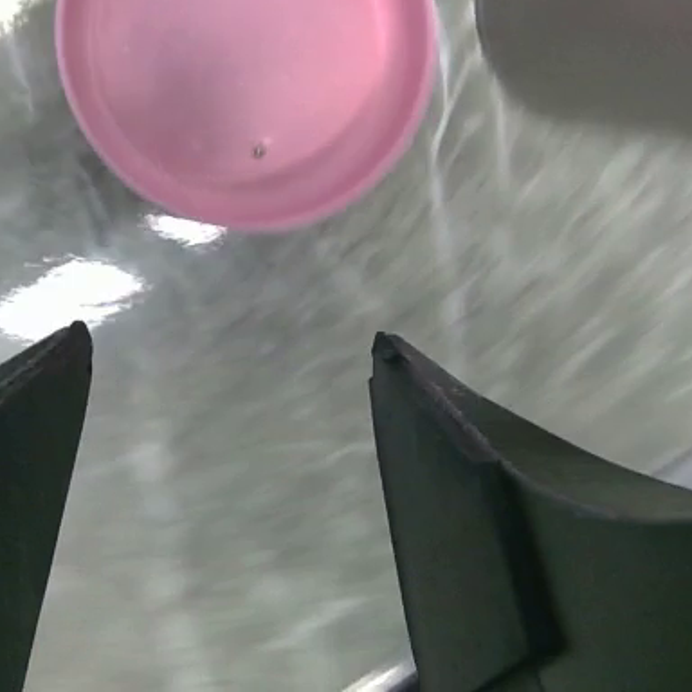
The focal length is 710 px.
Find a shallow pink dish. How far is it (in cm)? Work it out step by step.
Position in the image: (245, 24)
Endpoints: (56, 34), (433, 34)
Span in pixels = 433 − 56 = 377 px
Actual span ≈ 11.3 cm
Distance from the camera = focal length × actual span ÷ span in pixels = 710 × 11.3 ÷ 377 = 21.3 cm
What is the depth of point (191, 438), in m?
0.277
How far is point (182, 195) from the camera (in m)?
0.222
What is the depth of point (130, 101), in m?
0.227
